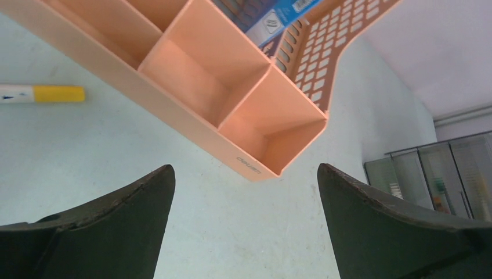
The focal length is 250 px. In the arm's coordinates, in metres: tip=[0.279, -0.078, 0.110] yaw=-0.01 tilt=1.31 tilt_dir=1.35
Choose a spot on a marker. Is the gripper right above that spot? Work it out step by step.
Marker: pixel (14, 93)
Where the gripper would land: (174, 191)
Offset right in the image ≈ -0.123 m
Offset up in the image ≈ 0.053 m
Image right, in the arm's axes = (cos(yaw), sin(yaw)) = (cos(-0.01), sin(-0.01)) = (1.000, -0.010)
Image up, in the arm's axes = (-sin(yaw), cos(yaw)) = (0.010, 1.000)
Move = offset right · image right + offset up · image up = -0.123 · (1.000, -0.010) + 0.053 · (0.010, 1.000) = (-0.122, 0.054) m
New position = tip + move = (0.279, -0.078) + (-0.122, 0.054) = (0.157, -0.024) m
Distance to move = √((-0.122)² + 0.054²) = 0.133 m
Lined up (within 0.02 m)? 0.133 ≥ 0.02, so no
